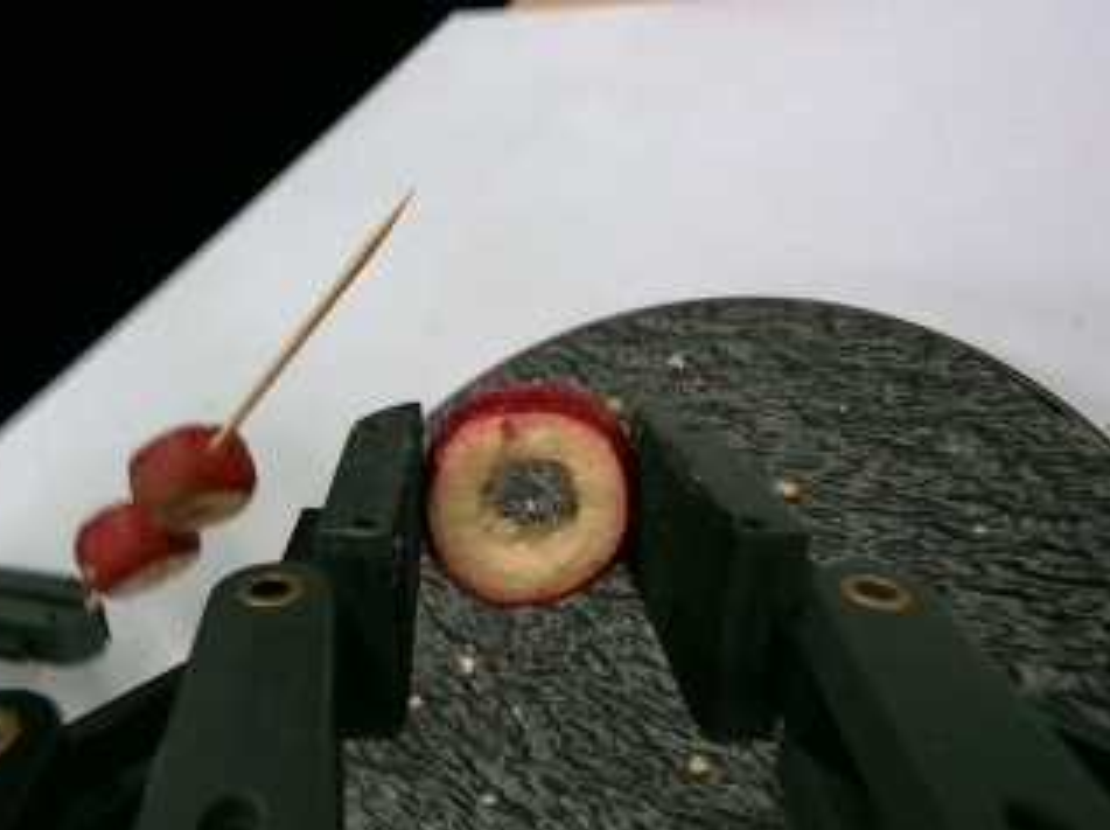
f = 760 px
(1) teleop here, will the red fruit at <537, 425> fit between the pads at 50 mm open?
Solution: yes
